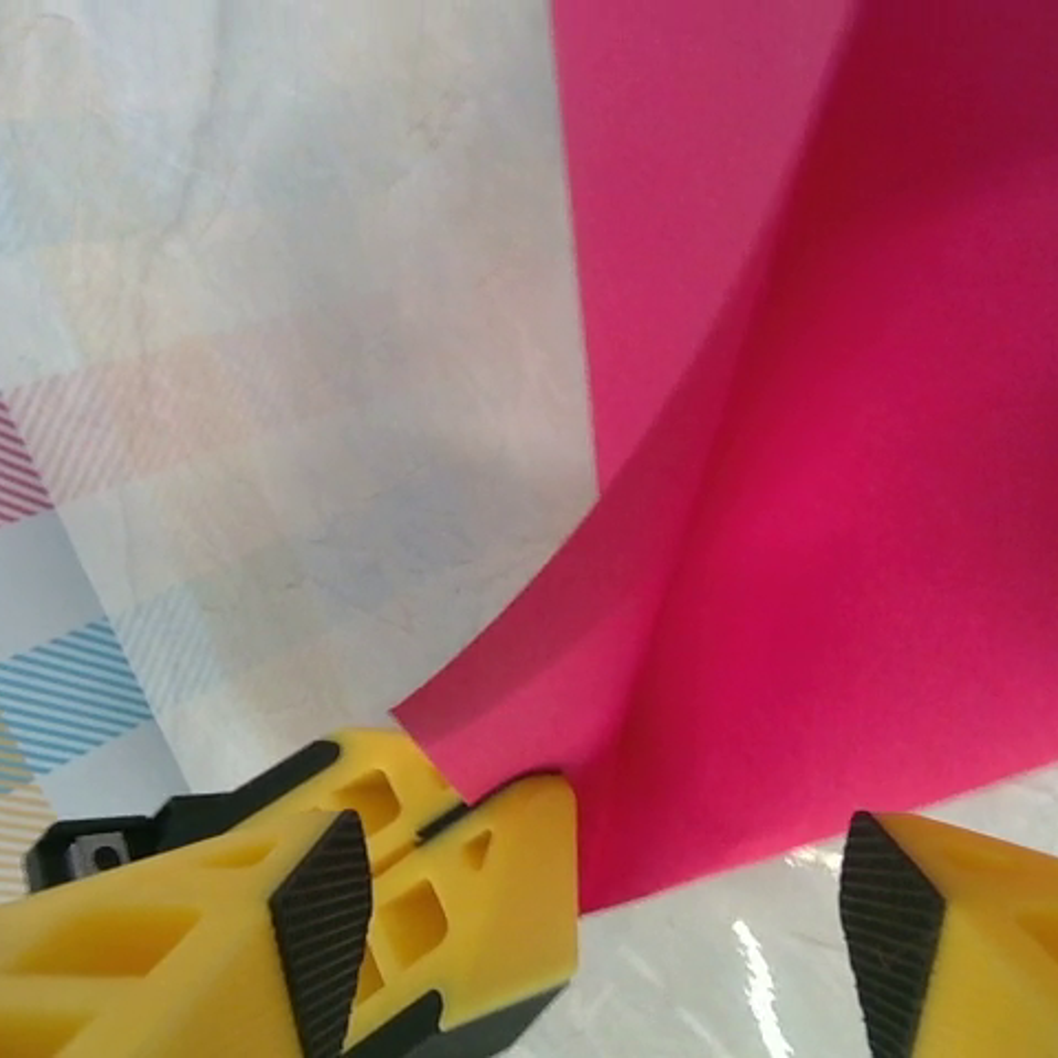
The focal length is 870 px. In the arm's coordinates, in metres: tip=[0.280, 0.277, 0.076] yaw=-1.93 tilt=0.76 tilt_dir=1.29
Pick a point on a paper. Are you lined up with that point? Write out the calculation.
Paper: at (880, 616)
Where the gripper would land if it went straight down: (882, 615)
Error right in the picture ≈ 0.000 m
Error up in the picture ≈ 0.000 m
Picture right, in the arm's axes = (cos(yaw), sin(yaw)) = (cos(-1.93), sin(-1.93)) = (-0.352, -0.936)
Picture up, in the arm's axes = (-sin(yaw), cos(yaw)) = (0.936, -0.352)
Move = error right * picture right + error up * picture up = 0.000 * (-0.352, -0.936) + 0.000 * (0.936, -0.352) = (0.000, 0.000) m
New position = tip + move = (0.280, 0.277) + (0.000, 0.000) = (0.280, 0.277) m
Length of the move = sqrt(0.000^2 + 0.000^2) = 0.000 m
Lined up (within 0.02 m)? 0.000 < 0.02, so yes
